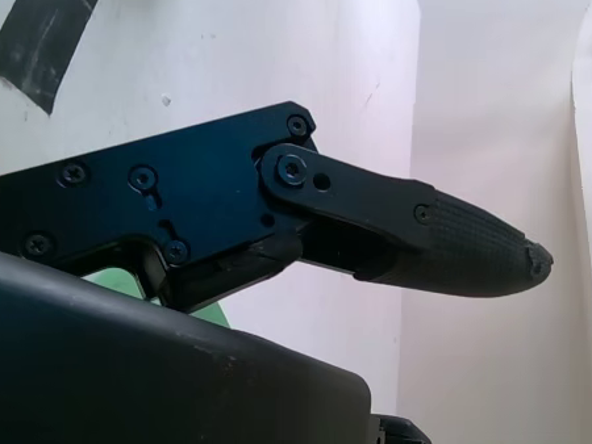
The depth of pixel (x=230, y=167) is 91 mm.
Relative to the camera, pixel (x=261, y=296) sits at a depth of 367 mm.
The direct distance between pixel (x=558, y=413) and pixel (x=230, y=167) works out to 680 mm.
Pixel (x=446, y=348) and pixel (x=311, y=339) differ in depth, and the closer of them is pixel (x=311, y=339).
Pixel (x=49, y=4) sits 226 mm from the camera.
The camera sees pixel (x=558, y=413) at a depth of 621 mm.
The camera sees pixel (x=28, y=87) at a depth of 213 mm.
